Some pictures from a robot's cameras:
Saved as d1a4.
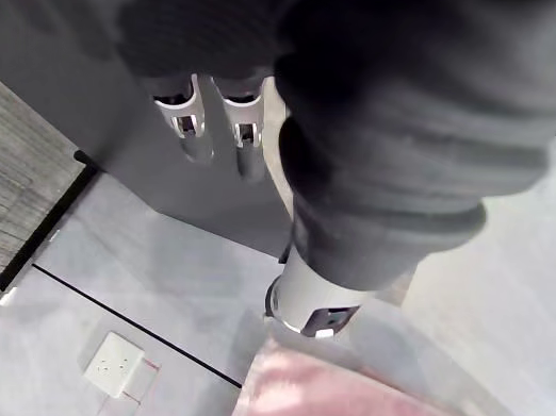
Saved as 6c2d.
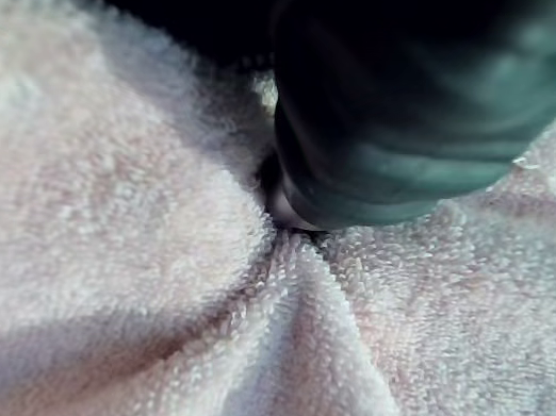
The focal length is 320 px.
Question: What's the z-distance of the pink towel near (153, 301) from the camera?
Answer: 0.08 meters.

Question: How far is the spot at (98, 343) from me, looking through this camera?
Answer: 0.08 meters.

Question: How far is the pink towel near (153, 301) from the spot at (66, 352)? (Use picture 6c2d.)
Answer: 0.02 meters.

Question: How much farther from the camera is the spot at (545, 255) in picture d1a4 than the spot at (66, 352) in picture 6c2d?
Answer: 0.39 meters.

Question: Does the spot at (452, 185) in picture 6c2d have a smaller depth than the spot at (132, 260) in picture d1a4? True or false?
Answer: True.

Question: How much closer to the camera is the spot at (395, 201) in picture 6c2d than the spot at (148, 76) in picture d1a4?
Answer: 0.04 meters.

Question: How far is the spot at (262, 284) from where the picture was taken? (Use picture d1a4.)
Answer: 0.58 meters.

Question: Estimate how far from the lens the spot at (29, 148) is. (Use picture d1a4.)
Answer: 0.71 meters.

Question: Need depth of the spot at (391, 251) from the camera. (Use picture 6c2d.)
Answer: 0.09 meters.

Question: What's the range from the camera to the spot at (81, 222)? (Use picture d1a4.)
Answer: 0.76 meters.

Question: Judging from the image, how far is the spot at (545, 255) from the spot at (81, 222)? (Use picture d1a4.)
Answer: 0.90 meters.

